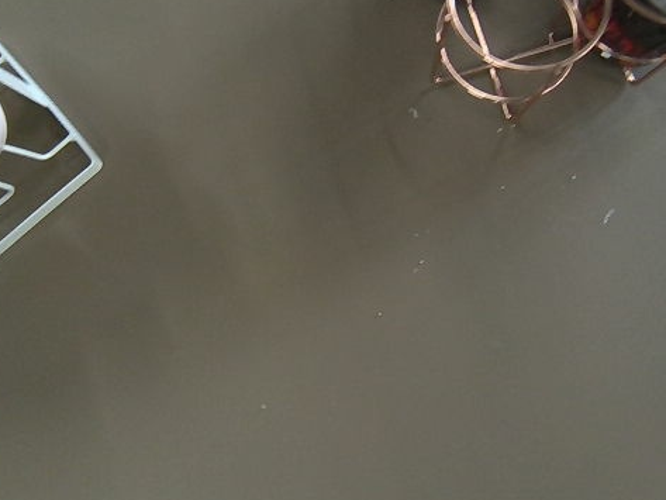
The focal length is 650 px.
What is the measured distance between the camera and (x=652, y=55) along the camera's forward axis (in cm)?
40.8

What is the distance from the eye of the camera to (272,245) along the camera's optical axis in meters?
0.461

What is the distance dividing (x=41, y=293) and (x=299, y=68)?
24.4 centimetres

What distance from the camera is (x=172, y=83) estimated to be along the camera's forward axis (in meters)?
0.471

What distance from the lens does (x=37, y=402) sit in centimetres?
46.5

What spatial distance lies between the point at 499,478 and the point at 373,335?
0.127 meters

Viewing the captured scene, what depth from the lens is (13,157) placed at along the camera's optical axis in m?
0.473

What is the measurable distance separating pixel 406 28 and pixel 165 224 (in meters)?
0.220

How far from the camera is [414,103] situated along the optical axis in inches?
18.14

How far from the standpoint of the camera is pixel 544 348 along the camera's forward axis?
0.447 metres

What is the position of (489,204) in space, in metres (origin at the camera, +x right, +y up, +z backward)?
(0.109, 0.031, -0.454)

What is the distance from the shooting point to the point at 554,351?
0.446 m

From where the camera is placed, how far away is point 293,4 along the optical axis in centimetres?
46.8

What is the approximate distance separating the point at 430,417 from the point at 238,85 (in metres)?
0.269

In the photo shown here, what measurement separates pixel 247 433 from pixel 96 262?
161 millimetres

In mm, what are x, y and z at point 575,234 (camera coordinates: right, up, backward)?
(167, 11, -450)

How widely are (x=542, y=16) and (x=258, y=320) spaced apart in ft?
0.960

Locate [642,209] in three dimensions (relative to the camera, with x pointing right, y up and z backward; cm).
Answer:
(21.3, 2.8, -44.8)
